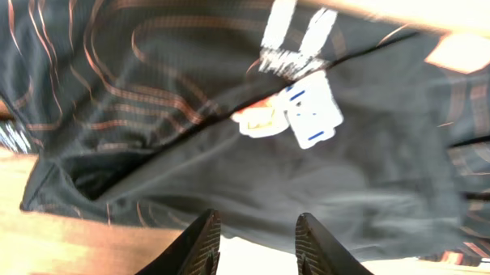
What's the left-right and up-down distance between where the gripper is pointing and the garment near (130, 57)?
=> Left by 0.071 meters, up by 0.044 meters.
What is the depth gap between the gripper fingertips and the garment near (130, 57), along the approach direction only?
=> 0.078 meters.
